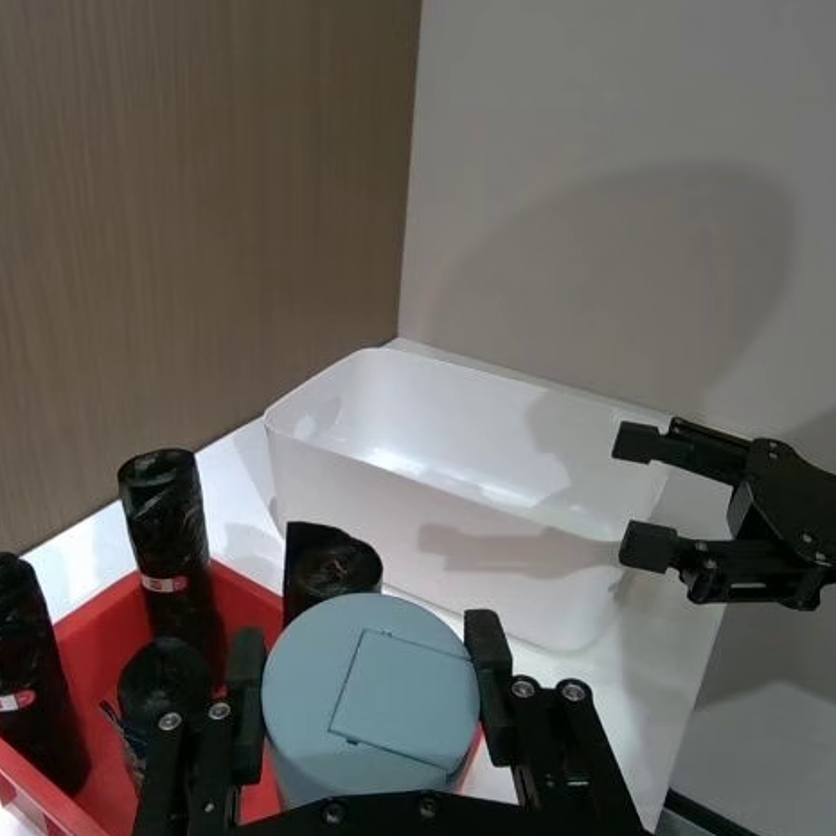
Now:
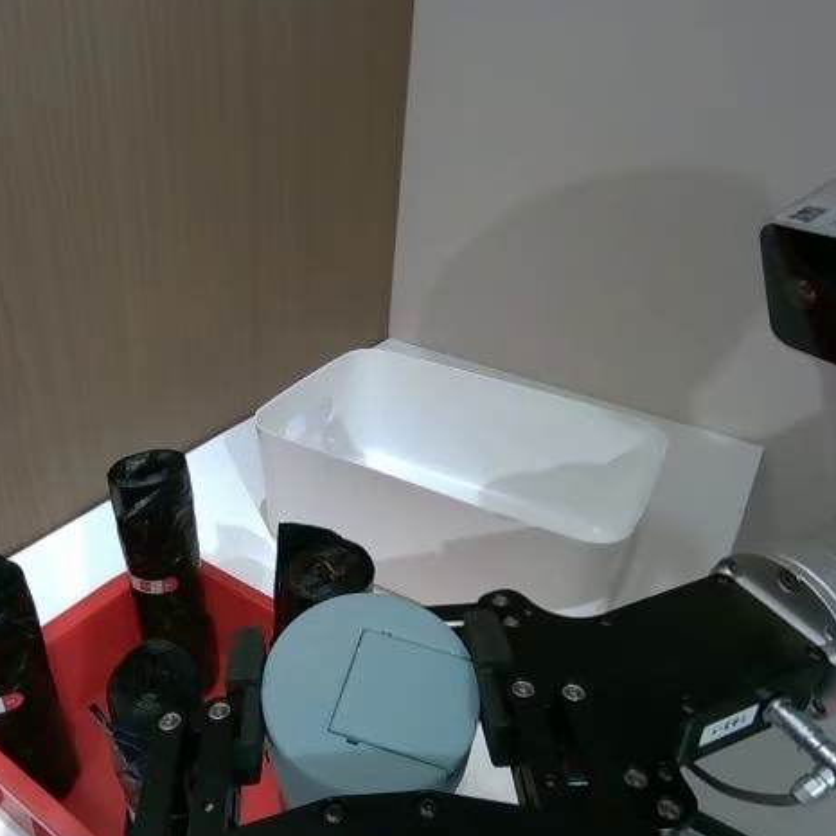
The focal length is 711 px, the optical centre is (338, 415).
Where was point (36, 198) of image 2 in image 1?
[47, 199]
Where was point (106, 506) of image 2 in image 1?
[117, 505]
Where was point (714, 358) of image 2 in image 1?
[726, 356]
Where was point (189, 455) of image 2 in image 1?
[199, 454]
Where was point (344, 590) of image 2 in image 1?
[351, 589]
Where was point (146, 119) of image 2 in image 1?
[155, 120]
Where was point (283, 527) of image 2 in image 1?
[291, 526]
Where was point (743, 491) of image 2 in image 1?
hidden
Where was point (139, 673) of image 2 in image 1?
[149, 671]
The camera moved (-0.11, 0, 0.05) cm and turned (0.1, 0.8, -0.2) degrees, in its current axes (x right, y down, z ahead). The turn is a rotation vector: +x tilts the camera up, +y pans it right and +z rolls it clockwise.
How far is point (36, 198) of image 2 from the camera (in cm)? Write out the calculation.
Match in image 1: (47, 199)
Lens distortion: small
Corrected for the turn = (47, 199) rotated by (-0.1, -0.8, 0.2) degrees = (36, 198)
Disparity in x = 36 - 36 = 0 px, too small to triangulate
Estimated depth ≈ 51.0 cm
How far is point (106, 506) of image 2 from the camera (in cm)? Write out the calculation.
Match in image 1: (117, 505)
Lens distortion: small
Corrected for the turn = (117, 505) rotated by (-0.1, -0.8, 0.2) degrees = (106, 506)
Disparity in x = 106 - 106 = 0 px, too small to triangulate
Estimated depth ≈ 64.9 cm
